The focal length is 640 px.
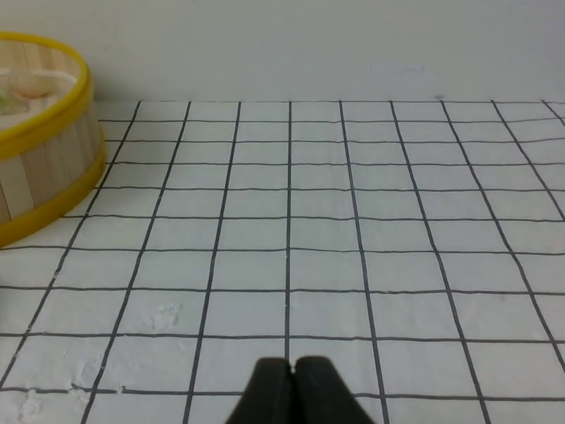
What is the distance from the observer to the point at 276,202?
1.521 ft

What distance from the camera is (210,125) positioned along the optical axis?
0.58 metres

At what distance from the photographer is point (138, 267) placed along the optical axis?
1.308 ft

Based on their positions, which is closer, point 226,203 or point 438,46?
point 226,203

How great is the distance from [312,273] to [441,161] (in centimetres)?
18.3

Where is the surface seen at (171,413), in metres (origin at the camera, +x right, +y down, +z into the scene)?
(-0.053, 0.097, 0.303)

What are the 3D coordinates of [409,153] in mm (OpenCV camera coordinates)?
(104, -48, 530)

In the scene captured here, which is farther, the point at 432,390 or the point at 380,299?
the point at 380,299

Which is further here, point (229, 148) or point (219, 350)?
point (229, 148)

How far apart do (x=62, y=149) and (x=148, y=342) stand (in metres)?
0.17

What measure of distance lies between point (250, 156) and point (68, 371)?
0.25 m

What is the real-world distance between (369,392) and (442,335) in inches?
2.38

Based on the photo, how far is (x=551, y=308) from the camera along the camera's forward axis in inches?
14.46

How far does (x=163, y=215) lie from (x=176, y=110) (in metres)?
0.18

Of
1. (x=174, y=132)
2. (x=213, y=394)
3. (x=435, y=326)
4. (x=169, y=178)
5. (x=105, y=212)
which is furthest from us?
(x=174, y=132)

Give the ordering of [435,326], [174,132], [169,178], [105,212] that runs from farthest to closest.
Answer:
[174,132]
[169,178]
[105,212]
[435,326]

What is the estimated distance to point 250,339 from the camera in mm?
345

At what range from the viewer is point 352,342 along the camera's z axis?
1.124ft

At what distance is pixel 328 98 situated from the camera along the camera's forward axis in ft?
2.03

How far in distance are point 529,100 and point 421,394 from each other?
0.40m

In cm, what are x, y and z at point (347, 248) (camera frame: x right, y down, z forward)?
(4.3, 2.4, 41.6)

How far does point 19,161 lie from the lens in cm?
40.5

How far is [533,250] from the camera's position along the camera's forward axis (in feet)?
1.36
